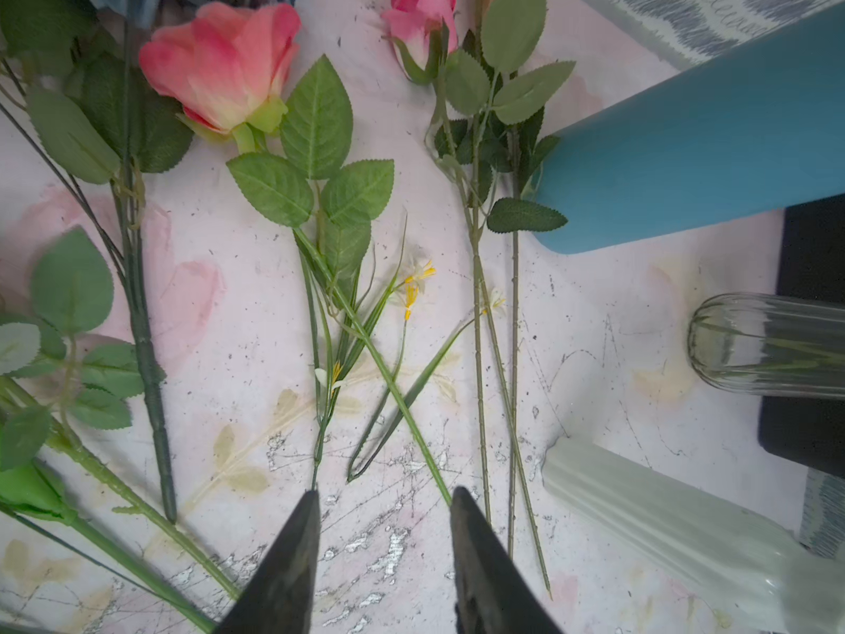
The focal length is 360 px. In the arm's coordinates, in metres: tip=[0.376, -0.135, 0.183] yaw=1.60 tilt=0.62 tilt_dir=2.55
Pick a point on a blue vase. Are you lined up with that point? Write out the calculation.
Blue vase: at (771, 128)
Where the gripper would land if it went straight down: (296, 391)
Gap right in the image ≈ 0.191 m
Gap up in the image ≈ 0.128 m
Image right, in the arm's axes = (cos(yaw), sin(yaw)) = (cos(1.60), sin(1.60)) = (-0.029, 1.000)
Image up, in the arm's axes = (-sin(yaw), cos(yaw)) = (-1.000, -0.029)
Move = gap right × image right + gap up × image up = 0.191 × (-0.029, 1.000) + 0.128 × (-1.000, -0.029) = (-0.134, 0.187) m
Goal = tip + move = (0.376, -0.135) + (-0.134, 0.187) = (0.242, 0.052) m
Length of the move = √((-0.134)² + 0.187²) = 0.230 m
Lined up (within 0.02 m)? 0.230 ≥ 0.02, so no
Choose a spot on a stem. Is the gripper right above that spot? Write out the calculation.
Stem: at (303, 241)
Where the gripper would land if it went straight down: (296, 391)
Gap right in the image ≈ 0.001 m
Gap up in the image ≈ 0.093 m
Image right, in the arm's axes = (cos(yaw), sin(yaw)) = (cos(1.60), sin(1.60)) = (-0.029, 1.000)
Image up, in the arm's axes = (-sin(yaw), cos(yaw)) = (-1.000, -0.029)
Move = gap right × image right + gap up × image up = 0.001 × (-0.029, 1.000) + 0.093 × (-1.000, -0.029) = (-0.093, -0.002) m
Goal = tip + move = (0.376, -0.135) + (-0.093, -0.002) = (0.283, -0.137) m
Length of the move = √((-0.093)² + (-0.002)²) = 0.093 m
Lined up (within 0.02 m)? 0.093 ≥ 0.02, so no
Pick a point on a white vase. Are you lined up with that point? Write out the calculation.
White vase: at (719, 547)
Where the gripper would land if it went straight down: (296, 391)
Gap right in the image ≈ 0.221 m
Gap up in the image ≈ -0.077 m
Image right, in the arm's axes = (cos(yaw), sin(yaw)) = (cos(1.60), sin(1.60)) = (-0.029, 1.000)
Image up, in the arm's axes = (-sin(yaw), cos(yaw)) = (-1.000, -0.029)
Move = gap right × image right + gap up × image up = 0.221 × (-0.029, 1.000) + (-0.077) × (-1.000, -0.029) = (0.071, 0.223) m
Goal = tip + move = (0.376, -0.135) + (0.071, 0.223) = (0.447, 0.088) m
Length of the move = √(0.071² + 0.223²) = 0.234 m
Lined up (within 0.02 m)? 0.234 ≥ 0.02, so no
